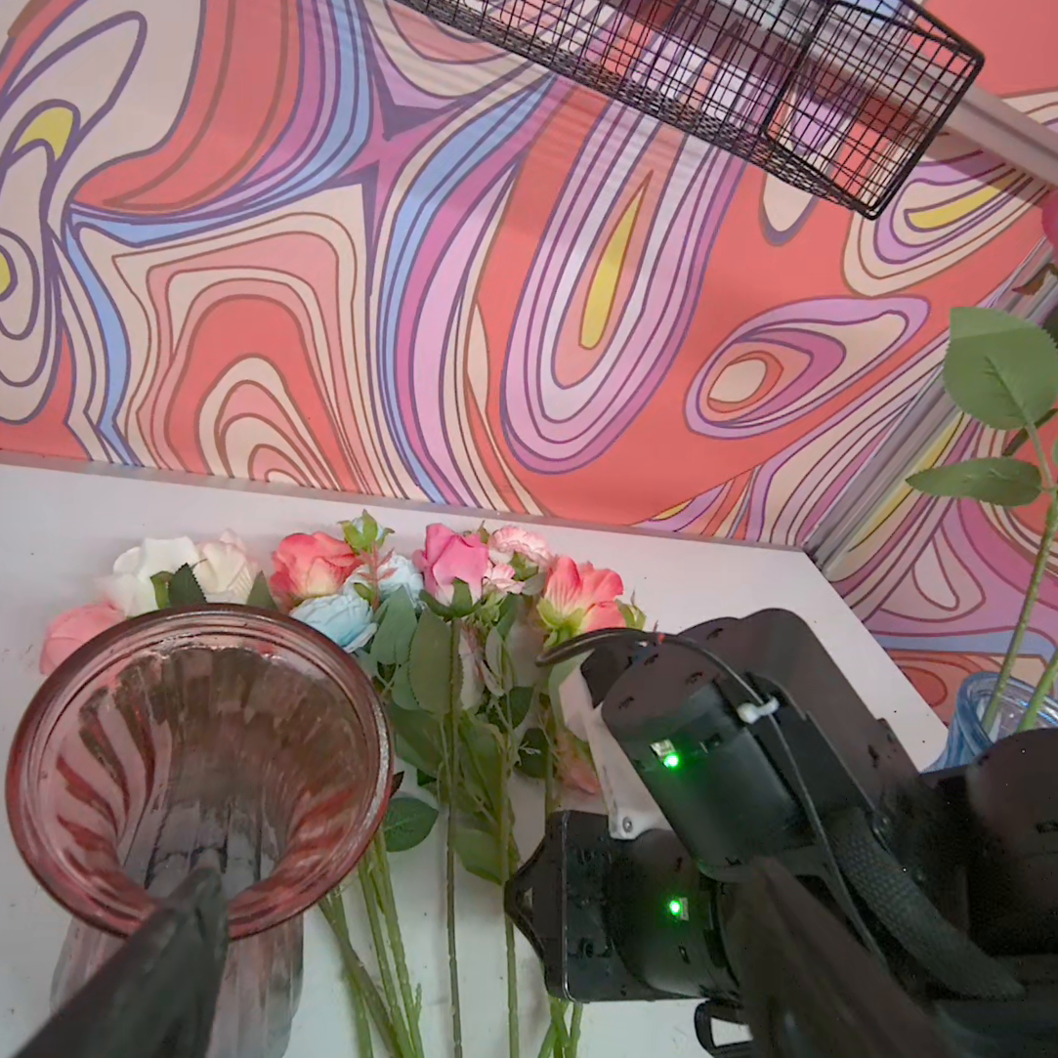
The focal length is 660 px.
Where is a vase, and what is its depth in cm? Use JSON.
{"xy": [200, 738], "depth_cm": 22.4}
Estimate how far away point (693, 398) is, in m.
0.710
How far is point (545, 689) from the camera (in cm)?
48.1
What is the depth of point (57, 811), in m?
0.167
